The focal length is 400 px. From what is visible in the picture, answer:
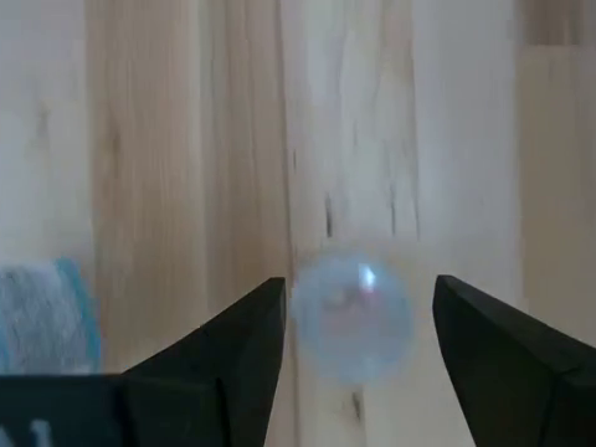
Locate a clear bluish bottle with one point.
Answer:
(354,316)

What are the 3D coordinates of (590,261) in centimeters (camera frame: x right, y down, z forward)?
(12.7, 1.6, 16.7)

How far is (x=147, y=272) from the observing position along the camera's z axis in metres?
0.165

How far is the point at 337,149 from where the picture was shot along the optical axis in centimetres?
16.6

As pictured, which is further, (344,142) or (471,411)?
(344,142)

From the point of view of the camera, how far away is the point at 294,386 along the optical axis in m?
0.166

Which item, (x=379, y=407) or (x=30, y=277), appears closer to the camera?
(x=30, y=277)

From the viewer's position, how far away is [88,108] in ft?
0.542

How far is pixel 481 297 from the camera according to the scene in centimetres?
8.8

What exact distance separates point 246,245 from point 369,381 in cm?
7.6

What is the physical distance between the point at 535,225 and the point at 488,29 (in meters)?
0.086

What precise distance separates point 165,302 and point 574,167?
0.181 m

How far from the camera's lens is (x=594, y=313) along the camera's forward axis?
0.167m

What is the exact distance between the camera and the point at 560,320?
0.166 meters

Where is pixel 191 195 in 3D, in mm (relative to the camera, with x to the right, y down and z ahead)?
(-42, -11, 165)

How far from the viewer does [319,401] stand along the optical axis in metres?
0.166

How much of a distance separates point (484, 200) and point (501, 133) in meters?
0.029
